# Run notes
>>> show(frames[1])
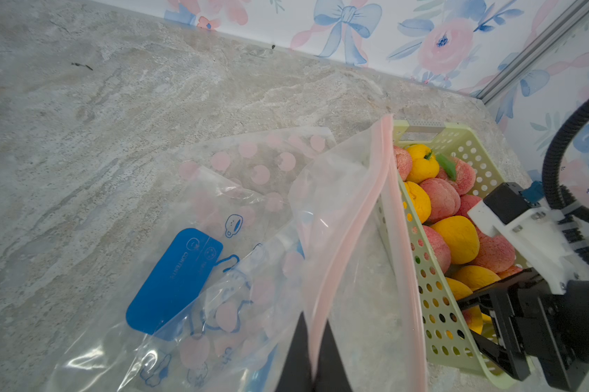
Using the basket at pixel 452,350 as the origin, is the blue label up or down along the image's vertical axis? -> Up
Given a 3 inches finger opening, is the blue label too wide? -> No
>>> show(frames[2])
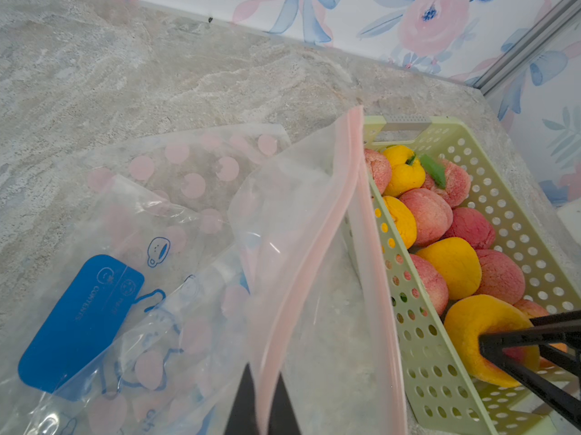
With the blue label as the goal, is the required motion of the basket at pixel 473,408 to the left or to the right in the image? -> Left
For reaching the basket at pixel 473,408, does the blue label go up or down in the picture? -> Down
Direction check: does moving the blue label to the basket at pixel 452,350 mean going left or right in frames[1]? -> Right
